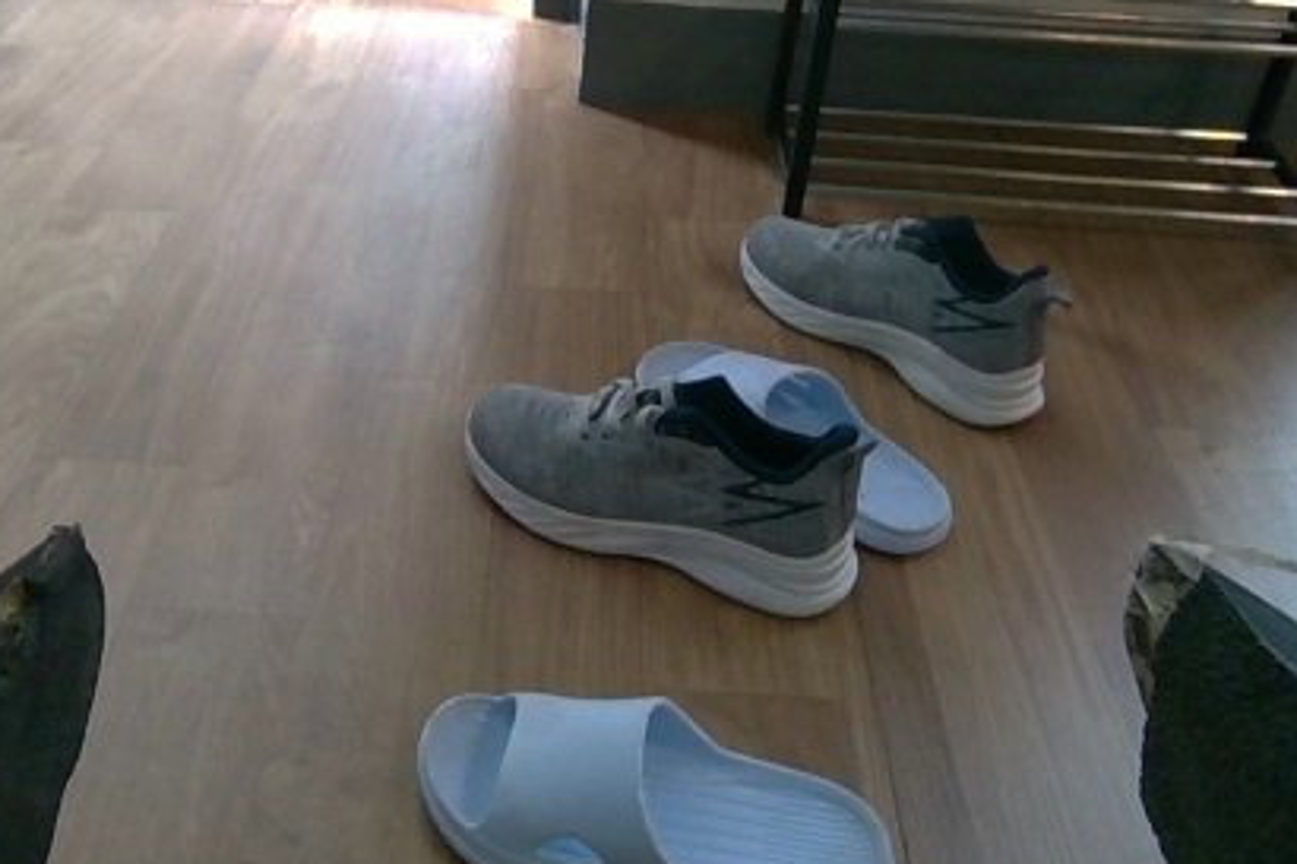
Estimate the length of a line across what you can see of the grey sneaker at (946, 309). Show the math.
Real size: about 23.0 cm
Endpoints: (777, 215), (1042, 363)
Size in pixels = sqrt((1042 - 777)^2 + (363 - 215)^2) = 304 px
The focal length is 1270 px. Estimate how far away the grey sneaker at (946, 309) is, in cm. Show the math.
Depth = focal length * real size / size in pixels = 1270 * 23.0 / 304 = 96.1 cm
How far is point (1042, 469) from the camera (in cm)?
85.2
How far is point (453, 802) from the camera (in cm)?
61.5
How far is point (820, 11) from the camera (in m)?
1.053
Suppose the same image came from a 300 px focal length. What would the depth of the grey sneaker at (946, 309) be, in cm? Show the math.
Depth = focal length * real size / size in pixels = 300 * 23.0 / 304 = 22.7 cm
